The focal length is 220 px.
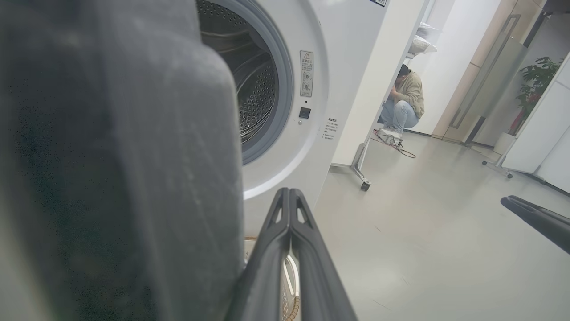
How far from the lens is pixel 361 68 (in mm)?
377

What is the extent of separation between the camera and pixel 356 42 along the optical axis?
1.167ft

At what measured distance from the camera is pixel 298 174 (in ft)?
1.468

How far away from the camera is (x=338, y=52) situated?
0.358 metres

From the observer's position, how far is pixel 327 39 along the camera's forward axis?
1.143 feet

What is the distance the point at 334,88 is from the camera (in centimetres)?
38.4

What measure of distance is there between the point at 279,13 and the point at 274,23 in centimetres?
1.6

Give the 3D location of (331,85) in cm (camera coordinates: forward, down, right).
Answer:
(38.0, -11.7, 8.0)

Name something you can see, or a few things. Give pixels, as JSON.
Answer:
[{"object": "person", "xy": [403, 104]}]

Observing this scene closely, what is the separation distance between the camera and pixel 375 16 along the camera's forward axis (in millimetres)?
343

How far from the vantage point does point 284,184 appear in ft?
1.480

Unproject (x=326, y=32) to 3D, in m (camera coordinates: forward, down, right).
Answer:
(0.345, -0.190, 0.065)
